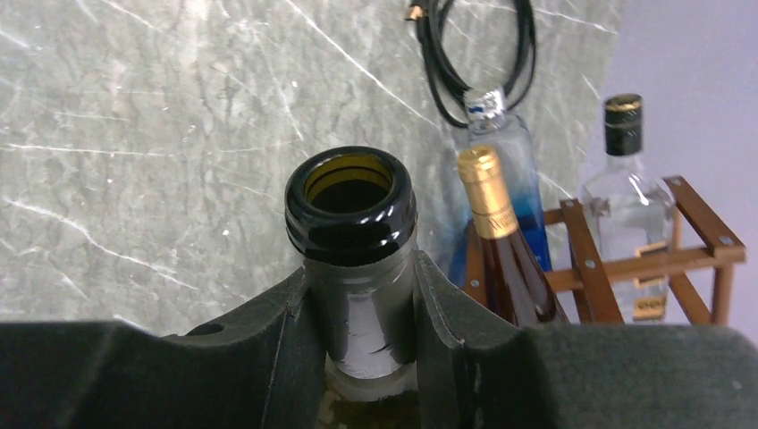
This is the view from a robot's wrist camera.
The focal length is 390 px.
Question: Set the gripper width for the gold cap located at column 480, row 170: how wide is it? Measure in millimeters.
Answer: 27 mm

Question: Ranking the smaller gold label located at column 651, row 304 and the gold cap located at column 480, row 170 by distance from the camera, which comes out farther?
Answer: the smaller gold label

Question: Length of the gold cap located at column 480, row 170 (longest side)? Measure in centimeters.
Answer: 6.7 cm

